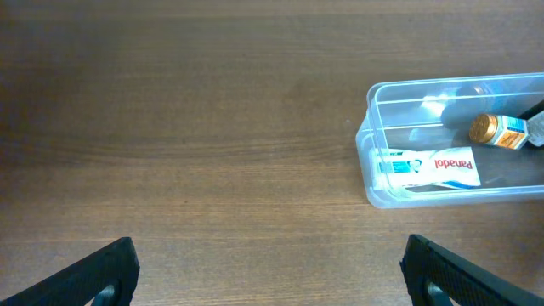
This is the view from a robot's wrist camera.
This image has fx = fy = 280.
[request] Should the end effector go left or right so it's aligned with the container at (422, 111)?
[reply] Right
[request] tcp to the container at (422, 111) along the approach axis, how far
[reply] 0.277m
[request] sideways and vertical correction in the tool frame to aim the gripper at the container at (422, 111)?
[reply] 0.195m right, then 0.037m down
